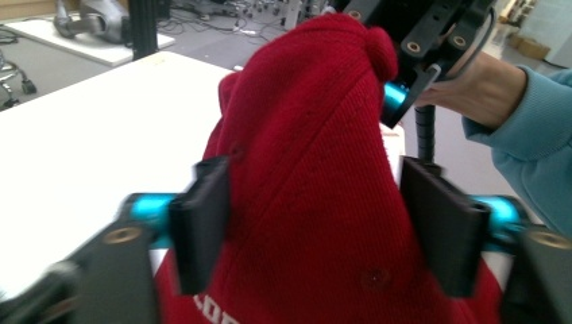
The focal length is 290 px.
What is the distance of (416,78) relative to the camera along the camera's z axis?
12.3cm

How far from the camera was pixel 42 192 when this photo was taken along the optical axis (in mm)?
304

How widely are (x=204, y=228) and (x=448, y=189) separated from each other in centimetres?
6.3

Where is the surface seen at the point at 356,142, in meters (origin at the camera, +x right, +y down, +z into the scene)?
(0.022, -0.006, 0.090)

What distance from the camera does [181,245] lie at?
70 millimetres

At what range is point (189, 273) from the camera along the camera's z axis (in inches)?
2.82

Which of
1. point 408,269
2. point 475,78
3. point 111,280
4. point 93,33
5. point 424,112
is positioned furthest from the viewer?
point 93,33

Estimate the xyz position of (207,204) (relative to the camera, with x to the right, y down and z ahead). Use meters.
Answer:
(-0.020, 0.011, 0.074)

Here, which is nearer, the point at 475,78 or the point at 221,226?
the point at 221,226

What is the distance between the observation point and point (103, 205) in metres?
0.30

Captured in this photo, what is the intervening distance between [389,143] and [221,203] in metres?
0.50

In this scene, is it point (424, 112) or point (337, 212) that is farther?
point (424, 112)

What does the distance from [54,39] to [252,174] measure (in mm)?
2658

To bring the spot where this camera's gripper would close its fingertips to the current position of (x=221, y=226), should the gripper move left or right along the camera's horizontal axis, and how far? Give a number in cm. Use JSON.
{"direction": "left", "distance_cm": 2.8}

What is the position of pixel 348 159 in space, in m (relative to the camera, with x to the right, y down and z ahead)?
(0.019, -0.001, 0.090)

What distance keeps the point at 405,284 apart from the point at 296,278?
0.03 meters

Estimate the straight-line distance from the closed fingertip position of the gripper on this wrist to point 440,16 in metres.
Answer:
0.09

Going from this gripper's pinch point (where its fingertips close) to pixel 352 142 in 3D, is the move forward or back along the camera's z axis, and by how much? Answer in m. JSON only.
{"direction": "back", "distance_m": 0.023}

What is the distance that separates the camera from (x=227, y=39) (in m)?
2.81

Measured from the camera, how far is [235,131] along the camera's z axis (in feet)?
0.33

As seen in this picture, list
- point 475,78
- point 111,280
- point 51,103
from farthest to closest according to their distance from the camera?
point 51,103, point 475,78, point 111,280

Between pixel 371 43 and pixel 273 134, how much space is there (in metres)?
0.04

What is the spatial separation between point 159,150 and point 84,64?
2.00 metres

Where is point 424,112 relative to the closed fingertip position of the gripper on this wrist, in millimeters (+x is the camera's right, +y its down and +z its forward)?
(109, -50, 137)

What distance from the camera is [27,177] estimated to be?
314mm

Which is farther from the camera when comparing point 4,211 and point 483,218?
point 4,211

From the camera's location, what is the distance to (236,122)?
0.357ft
